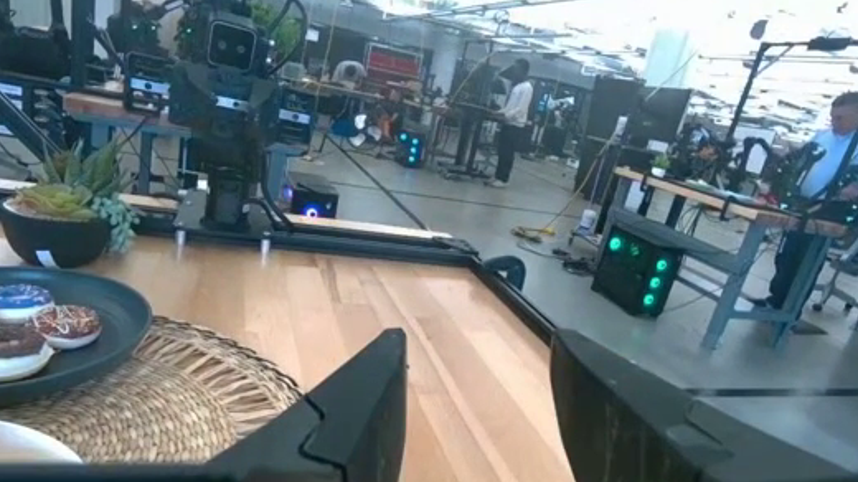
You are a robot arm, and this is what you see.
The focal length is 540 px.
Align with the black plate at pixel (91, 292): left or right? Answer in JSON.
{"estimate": "left"}

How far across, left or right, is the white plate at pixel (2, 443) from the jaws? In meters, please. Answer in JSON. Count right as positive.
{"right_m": -0.232}

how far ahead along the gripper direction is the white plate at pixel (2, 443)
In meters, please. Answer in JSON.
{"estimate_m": 0.136}

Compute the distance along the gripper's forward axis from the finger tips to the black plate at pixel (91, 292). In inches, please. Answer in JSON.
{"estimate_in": 12.5}

